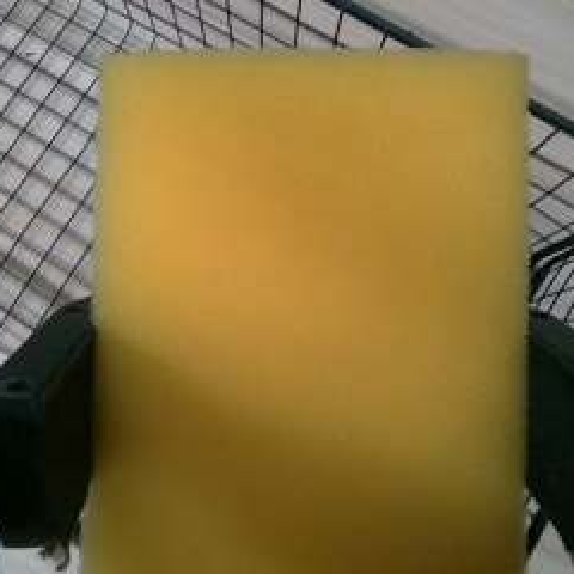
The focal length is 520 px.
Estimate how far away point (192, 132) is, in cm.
7.4
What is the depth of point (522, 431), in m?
0.08
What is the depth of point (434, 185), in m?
0.07
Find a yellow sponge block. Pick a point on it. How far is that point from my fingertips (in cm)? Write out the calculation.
Where the fingertips would meet: at (286, 317), depth ~ 11.2 cm
Yellow sponge block: at (312, 233), depth ~ 7.4 cm
Ahead = object depth - fingertip depth = 7.4 - 11.2 = -3.8 cm
Right of the fingertips ~ 0.1 cm
Down from the fingertips ~ -1.4 cm
Straight-line distance = sqrt(ahead**2 + right**2 + down**2) = sqrt((-3.8)**2 + 0.1**2 + (-1.4)**2) = 4.1 cm
